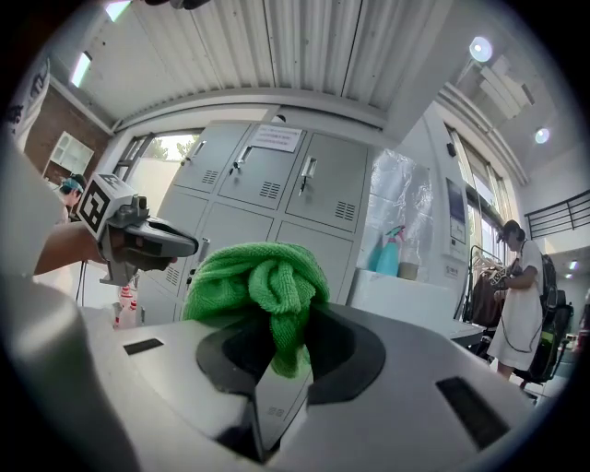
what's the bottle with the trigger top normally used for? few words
Spraying liquid, such as cleaner
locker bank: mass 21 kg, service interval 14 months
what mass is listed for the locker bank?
The locker bank's mass is listed as 21 kg.
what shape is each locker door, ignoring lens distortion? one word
Rectangular
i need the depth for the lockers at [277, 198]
0.514 m
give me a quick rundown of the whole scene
A gripper is holding a bunched green cloth in front of a bank of grey metal lockers. On the left, someone's arm holds another gripper-like device with a black and white marker on it, and a spray bottle stands on a white surface to the right of the lockers. Further right, a person in a light dress stands near a rack of things.
